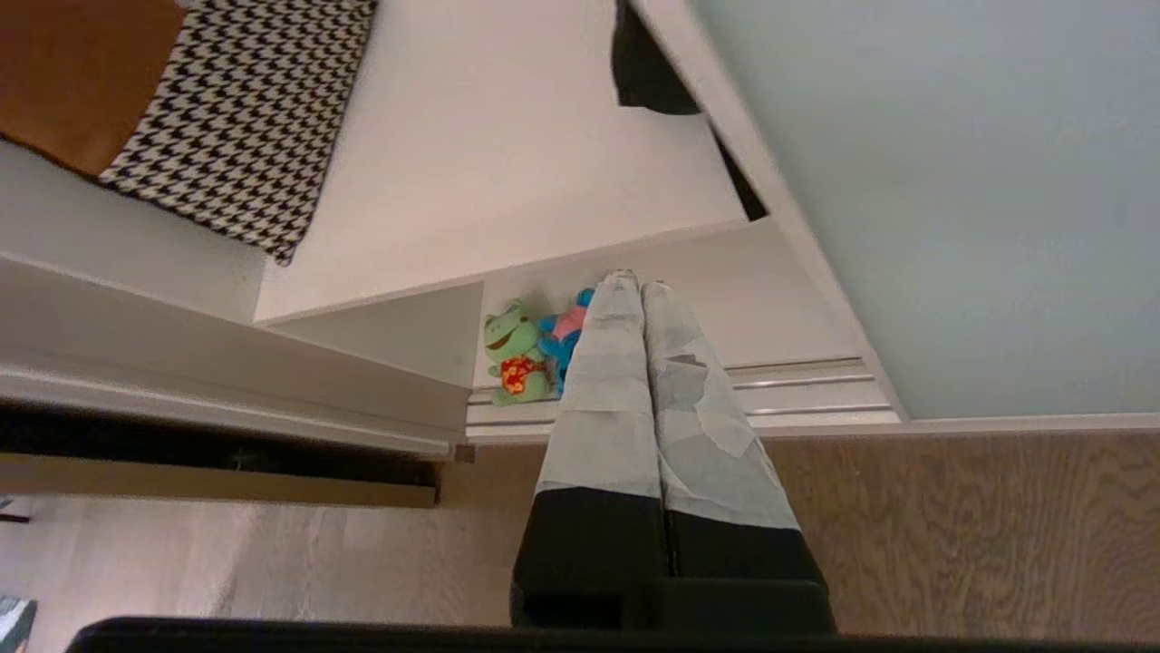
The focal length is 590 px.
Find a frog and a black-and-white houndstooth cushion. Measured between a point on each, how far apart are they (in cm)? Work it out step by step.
Frog: pixel (513, 334), depth ≈ 105.4 cm
Black-and-white houndstooth cushion: pixel (223, 157), depth ≈ 68.5 cm
Gap in the image plane ≈ 36.9 cm
Depth gap = 105.4 - 68.5 = 36.9 cm
Distance = sqrt(gap in the image plane^2 + depth gap^2) = sqrt(36.9^2 + 36.9^2) = 52.2 cm
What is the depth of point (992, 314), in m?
0.400
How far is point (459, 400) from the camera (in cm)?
116.2
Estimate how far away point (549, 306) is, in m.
1.131
